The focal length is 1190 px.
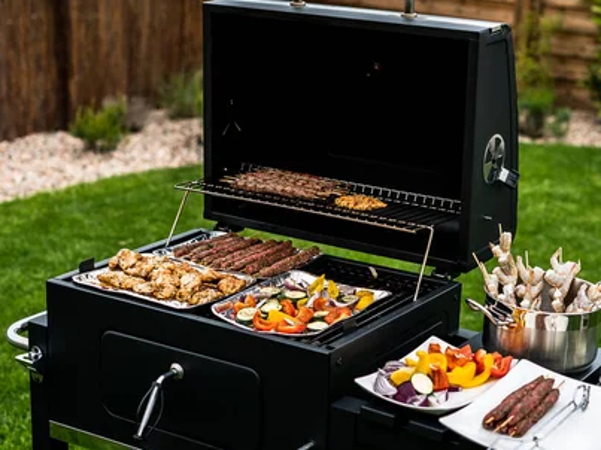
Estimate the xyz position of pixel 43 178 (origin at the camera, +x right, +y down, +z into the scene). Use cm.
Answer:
(-165, -30, 768)

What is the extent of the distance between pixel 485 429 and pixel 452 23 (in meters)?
0.96

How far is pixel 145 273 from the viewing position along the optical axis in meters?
2.97

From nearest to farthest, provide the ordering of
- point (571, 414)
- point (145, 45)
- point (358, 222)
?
point (571, 414) → point (358, 222) → point (145, 45)

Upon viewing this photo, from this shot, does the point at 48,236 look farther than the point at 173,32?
No

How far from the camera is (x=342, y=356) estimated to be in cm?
254

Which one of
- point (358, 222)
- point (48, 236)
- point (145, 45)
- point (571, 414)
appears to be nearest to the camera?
point (571, 414)

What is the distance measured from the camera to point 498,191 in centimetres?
298

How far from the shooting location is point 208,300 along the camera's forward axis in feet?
9.29

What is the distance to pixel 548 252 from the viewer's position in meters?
6.50

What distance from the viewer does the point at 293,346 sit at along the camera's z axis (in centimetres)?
253

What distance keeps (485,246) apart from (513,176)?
19cm

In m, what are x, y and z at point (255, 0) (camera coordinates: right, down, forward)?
(-0.12, -0.58, 3.10)

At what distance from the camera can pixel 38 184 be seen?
7563 mm

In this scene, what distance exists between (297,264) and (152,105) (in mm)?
6475

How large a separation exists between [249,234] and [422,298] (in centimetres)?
316

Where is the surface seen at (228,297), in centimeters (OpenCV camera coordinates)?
(-17, 18, 289)

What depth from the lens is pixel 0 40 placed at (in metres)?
7.98

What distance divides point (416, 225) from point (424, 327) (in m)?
0.25

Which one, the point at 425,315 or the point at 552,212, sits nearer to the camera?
the point at 425,315

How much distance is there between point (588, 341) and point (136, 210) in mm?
4653

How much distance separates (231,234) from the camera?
3.38m

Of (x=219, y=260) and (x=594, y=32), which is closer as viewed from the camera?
(x=219, y=260)
